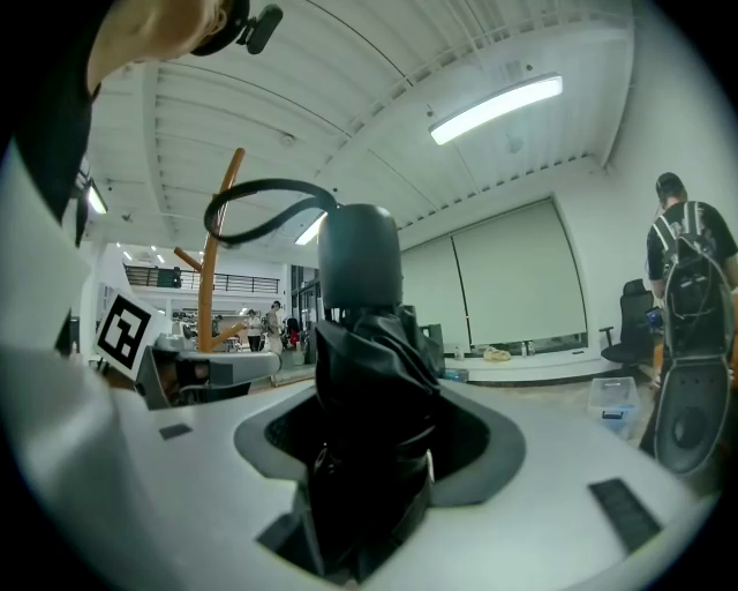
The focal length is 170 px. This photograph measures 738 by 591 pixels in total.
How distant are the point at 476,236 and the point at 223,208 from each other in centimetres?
316.1

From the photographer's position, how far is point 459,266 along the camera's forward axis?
2797mm

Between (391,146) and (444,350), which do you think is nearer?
(391,146)

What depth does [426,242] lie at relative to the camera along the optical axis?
3264mm

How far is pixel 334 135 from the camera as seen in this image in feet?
4.261

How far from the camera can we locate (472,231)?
2642mm

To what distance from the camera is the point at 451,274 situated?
289.6 centimetres

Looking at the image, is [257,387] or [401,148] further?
[257,387]

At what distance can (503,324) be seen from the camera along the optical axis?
2269 millimetres

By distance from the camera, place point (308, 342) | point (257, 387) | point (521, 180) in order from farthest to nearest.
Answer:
point (308, 342), point (257, 387), point (521, 180)

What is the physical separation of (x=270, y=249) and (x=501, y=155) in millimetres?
4277

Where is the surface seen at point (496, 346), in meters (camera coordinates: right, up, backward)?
(1.857, -0.805, -2.316)

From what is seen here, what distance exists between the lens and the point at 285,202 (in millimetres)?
2135

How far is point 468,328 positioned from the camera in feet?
8.690

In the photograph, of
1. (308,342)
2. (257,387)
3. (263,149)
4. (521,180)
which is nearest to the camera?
(263,149)

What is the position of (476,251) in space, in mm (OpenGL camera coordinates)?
(1661, 725, -2594)

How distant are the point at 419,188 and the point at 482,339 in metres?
2.495

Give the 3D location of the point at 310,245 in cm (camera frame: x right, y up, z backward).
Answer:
(-140.9, 106.7, -352.2)

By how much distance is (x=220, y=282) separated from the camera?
578.3 cm

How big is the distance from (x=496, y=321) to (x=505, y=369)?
737 mm

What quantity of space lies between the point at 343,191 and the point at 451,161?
1.438 m

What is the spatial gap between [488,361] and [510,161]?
2.838 m

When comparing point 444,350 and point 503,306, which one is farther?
point 444,350
